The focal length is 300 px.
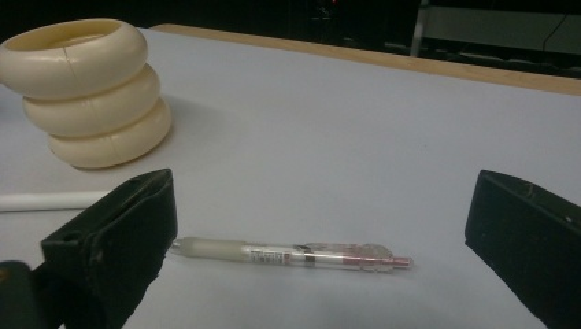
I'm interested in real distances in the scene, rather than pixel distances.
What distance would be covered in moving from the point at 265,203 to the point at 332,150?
0.080 meters

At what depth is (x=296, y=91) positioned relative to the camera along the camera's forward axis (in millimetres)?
342

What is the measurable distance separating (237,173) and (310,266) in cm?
10.1

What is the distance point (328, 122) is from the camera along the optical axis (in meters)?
0.289

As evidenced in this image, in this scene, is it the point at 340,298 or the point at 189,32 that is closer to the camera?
the point at 340,298

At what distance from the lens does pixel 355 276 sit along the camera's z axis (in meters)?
0.168

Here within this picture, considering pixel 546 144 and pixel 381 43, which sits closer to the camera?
pixel 546 144

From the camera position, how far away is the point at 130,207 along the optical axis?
6.7cm

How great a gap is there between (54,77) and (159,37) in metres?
0.384

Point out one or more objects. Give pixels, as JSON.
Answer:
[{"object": "clear pen", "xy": [295, 255]}]

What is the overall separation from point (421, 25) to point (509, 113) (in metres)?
1.457

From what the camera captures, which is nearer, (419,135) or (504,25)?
(419,135)

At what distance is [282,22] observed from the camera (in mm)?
1520

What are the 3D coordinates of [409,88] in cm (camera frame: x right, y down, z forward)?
(13.3, -8.4, 33.1)

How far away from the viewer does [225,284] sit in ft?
0.554

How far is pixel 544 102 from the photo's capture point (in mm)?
293

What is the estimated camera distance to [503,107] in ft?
0.953

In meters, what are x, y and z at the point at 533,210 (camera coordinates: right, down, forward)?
(0.053, 0.010, 0.064)
